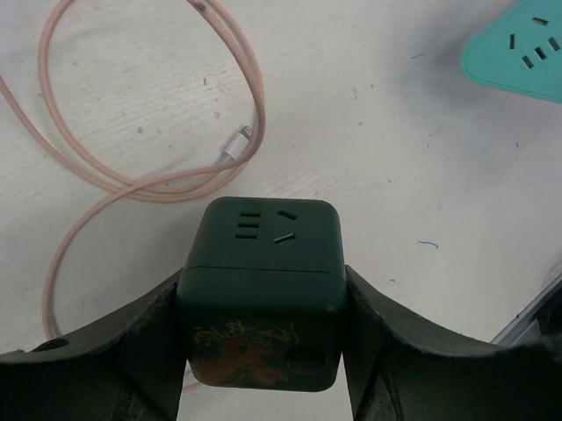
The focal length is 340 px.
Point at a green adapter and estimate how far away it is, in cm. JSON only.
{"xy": [260, 304], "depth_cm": 10.2}
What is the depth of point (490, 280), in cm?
31.8
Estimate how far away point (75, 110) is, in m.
0.164
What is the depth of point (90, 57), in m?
0.164
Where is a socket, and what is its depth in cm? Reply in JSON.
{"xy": [514, 56], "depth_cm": 19.2}
